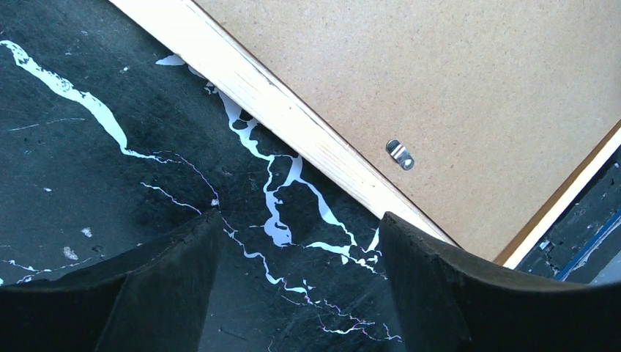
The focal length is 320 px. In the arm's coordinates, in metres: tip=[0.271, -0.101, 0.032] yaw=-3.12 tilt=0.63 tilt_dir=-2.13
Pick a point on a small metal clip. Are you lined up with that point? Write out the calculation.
Small metal clip: pixel (395, 148)
Spot straight below the gripper: (288, 203)
Error right in the image: about 0.055 m
Error up in the image: about 0.027 m
Image right, in the arm's axes = (cos(yaw), sin(yaw)) = (cos(-3.12), sin(-3.12)) = (-1.000, -0.022)
Image up, in the arm's axes = (-sin(yaw), cos(yaw)) = (0.022, -1.000)
Move = error right * image right + error up * image up = 0.055 * (-1.000, -0.022) + 0.027 * (0.022, -1.000) = (-0.054, -0.028) m
Target = tip + move = (0.271, -0.101) + (-0.054, -0.028) = (0.217, -0.129) m
Distance to move = sqrt((-0.054)^2 + (-0.028)^2) = 0.061 m
Lined up (within 0.02 m)? 0.061 >= 0.02, so no
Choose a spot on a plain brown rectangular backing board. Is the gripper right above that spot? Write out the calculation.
Plain brown rectangular backing board: pixel (482, 80)
Spot straight below the gripper: (288, 203)
Error right in the image: about 0.106 m
Error up in the image: about 0.061 m
Image right, in the arm's axes = (cos(yaw), sin(yaw)) = (cos(-3.12), sin(-3.12)) = (-1.000, -0.022)
Image up, in the arm's axes = (-sin(yaw), cos(yaw)) = (0.022, -1.000)
Move = error right * image right + error up * image up = 0.106 * (-1.000, -0.022) + 0.061 * (0.022, -1.000) = (-0.105, -0.063) m
Target = tip + move = (0.271, -0.101) + (-0.105, -0.063) = (0.166, -0.164) m
Distance to move = sqrt((-0.105)^2 + (-0.063)^2) = 0.122 m
Lined up (within 0.02 m)? 0.122 >= 0.02, so no
